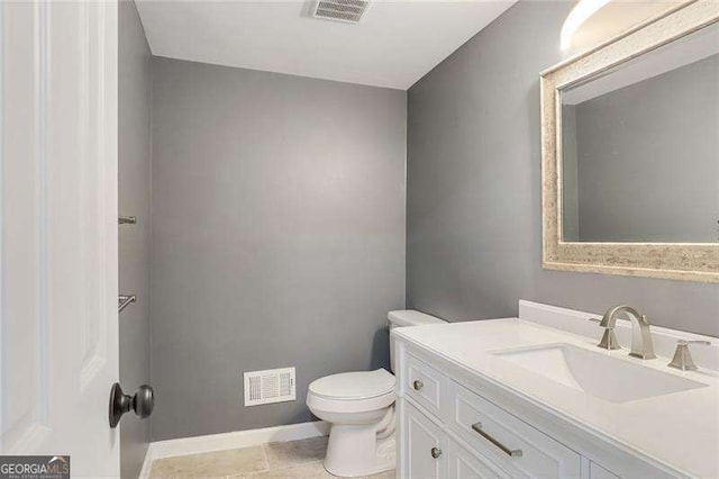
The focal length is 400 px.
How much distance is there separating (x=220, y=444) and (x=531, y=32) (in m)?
2.69

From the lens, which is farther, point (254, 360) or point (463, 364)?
point (254, 360)

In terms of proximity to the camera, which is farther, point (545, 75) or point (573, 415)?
point (545, 75)

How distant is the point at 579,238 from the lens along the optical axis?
1507mm

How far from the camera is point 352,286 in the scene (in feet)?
8.73

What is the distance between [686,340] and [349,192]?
1918mm

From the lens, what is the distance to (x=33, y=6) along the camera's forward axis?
0.39 meters

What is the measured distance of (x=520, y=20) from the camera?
5.78ft

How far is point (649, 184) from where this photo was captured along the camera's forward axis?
1273 mm

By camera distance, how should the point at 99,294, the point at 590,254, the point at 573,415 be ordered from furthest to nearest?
the point at 590,254 > the point at 573,415 > the point at 99,294

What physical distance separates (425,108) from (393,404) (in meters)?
1.79

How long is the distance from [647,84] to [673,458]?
1.12 m

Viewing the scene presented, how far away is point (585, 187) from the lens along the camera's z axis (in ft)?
4.87

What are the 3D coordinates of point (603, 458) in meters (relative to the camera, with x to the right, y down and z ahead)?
(0.46, 0.41, 0.76)

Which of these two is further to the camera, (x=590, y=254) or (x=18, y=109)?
(x=590, y=254)

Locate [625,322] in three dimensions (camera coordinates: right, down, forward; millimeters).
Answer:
(870, 271, 1317)

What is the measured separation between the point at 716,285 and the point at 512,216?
806 mm

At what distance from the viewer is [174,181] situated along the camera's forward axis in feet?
7.58

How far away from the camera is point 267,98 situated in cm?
251

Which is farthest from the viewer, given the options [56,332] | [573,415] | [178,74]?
[178,74]

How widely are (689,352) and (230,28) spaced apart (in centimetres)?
225

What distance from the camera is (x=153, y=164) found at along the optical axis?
2.27 meters

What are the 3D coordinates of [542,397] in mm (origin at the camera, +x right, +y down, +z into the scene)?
(413, 357, 910)
